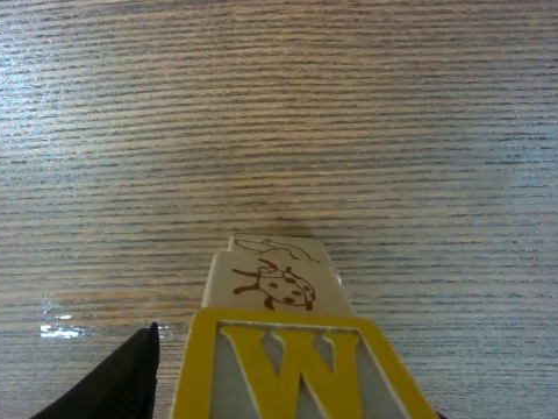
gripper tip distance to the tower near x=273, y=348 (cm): 3.1
